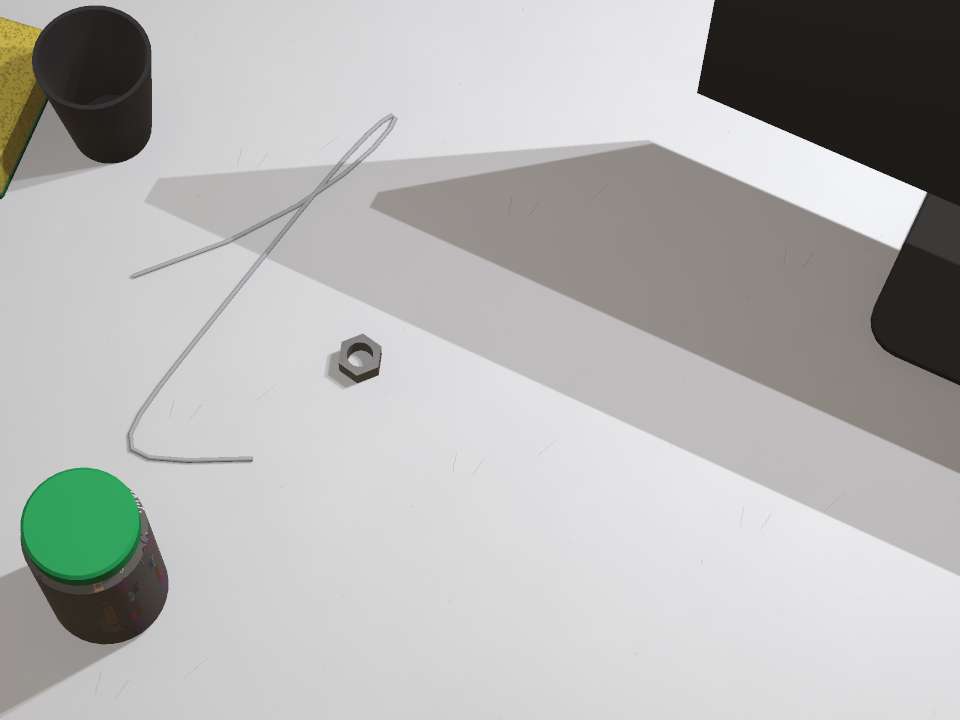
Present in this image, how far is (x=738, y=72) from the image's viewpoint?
147.8cm

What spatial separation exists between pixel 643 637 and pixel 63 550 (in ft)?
1.190

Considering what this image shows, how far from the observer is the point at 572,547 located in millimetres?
1480

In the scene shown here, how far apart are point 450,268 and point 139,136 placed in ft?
0.734

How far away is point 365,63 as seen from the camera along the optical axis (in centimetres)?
161.3

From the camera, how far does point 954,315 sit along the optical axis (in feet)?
5.030

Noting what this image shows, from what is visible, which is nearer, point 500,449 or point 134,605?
point 134,605

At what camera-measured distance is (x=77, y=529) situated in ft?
4.415

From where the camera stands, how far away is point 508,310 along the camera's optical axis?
1543 mm

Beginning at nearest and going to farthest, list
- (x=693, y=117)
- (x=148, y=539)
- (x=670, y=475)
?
1. (x=148, y=539)
2. (x=670, y=475)
3. (x=693, y=117)

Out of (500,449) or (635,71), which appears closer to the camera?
(500,449)

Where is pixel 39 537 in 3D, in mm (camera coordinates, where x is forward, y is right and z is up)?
(1344, -251, -101)

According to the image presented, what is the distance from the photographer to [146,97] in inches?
60.08

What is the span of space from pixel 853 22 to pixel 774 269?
0.758 ft

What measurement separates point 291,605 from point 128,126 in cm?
33.1

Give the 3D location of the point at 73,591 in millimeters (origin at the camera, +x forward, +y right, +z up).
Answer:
(1351, -233, -132)

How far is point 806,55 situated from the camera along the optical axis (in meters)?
1.424
